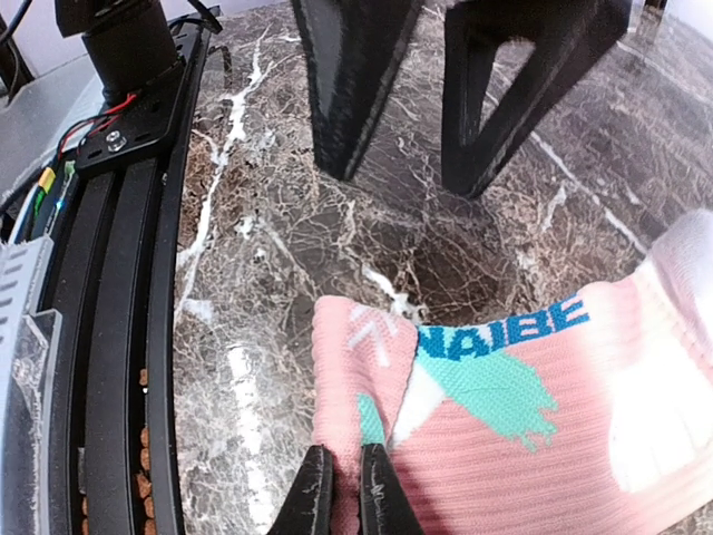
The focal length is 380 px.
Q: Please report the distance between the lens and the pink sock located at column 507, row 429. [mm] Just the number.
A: 94
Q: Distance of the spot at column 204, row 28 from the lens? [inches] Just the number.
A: 12.6
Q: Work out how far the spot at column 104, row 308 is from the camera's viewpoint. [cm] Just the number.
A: 14.0
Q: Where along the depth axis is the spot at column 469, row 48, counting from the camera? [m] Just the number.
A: 0.110
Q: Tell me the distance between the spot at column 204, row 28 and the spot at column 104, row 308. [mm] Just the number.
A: 320
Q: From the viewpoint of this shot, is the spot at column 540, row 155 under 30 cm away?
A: yes
